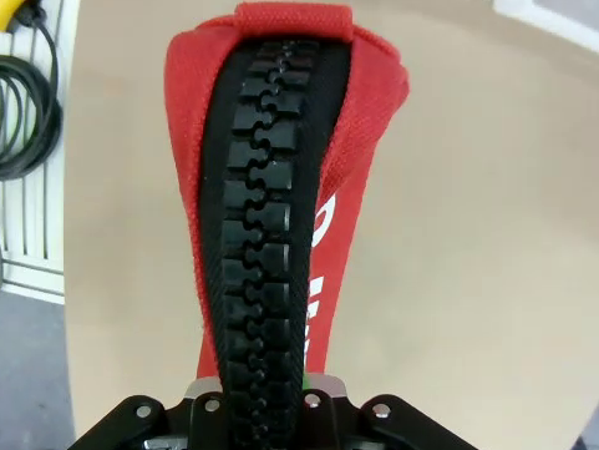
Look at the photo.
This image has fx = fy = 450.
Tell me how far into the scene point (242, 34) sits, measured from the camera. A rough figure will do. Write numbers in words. Ninety-six millimetres.
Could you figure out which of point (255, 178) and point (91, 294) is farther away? Point (91, 294).
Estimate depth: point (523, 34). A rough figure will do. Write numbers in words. Three hundred eight millimetres.
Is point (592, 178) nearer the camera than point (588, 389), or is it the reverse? Point (592, 178).
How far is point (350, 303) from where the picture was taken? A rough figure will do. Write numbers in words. Three hundred seventy-three millimetres.
